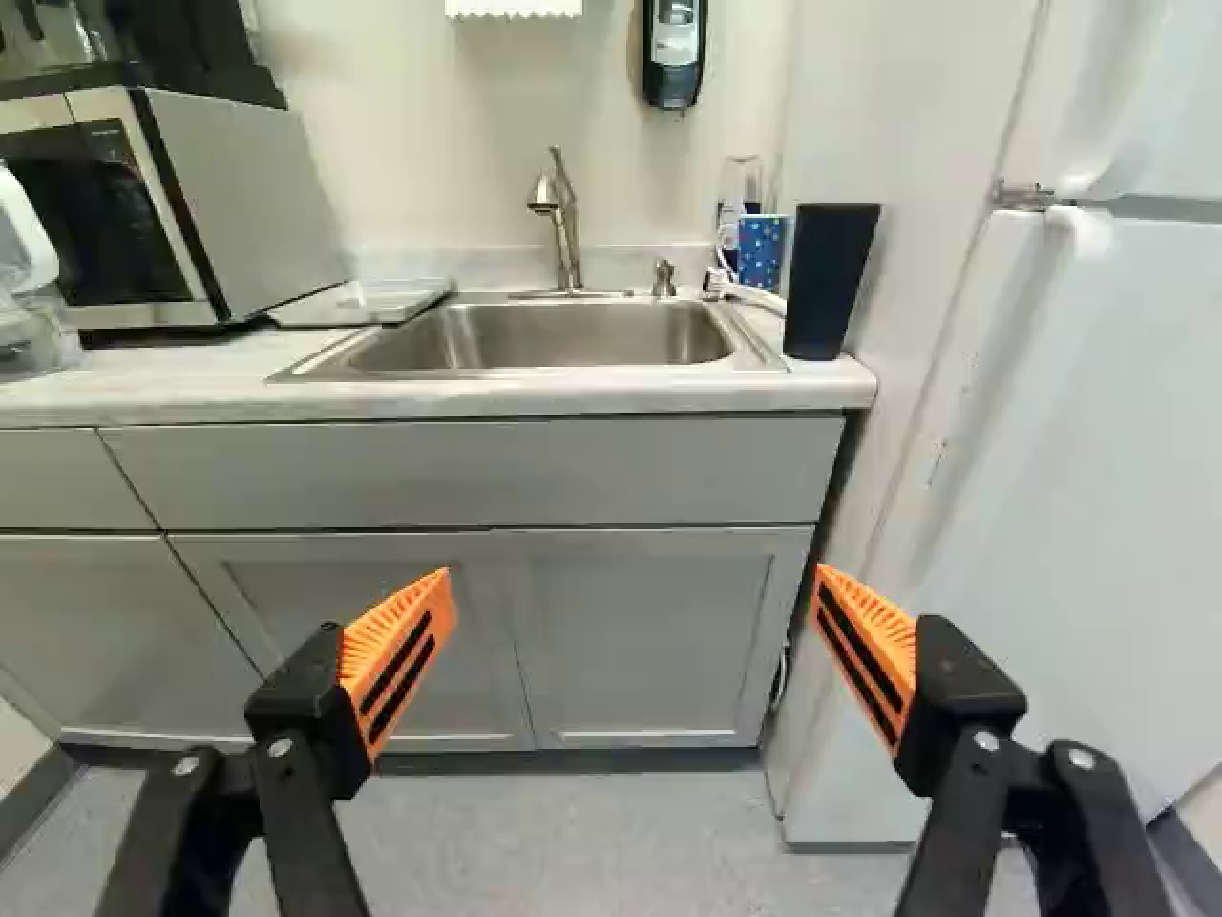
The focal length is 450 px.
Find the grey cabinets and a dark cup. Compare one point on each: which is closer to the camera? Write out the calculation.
Grey cabinets: at (650, 639), depth ≈ 72.9 cm
Dark cup: at (829, 281), depth ≈ 51.4 cm
Comparison: 51.4 < 72.9
Answer: dark cup
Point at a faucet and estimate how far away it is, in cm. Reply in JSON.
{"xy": [568, 220], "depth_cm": 83.8}
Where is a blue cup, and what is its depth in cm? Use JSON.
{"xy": [762, 253], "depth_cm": 82.1}
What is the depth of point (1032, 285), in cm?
32.6
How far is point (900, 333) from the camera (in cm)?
47.1
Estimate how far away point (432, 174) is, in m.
0.898
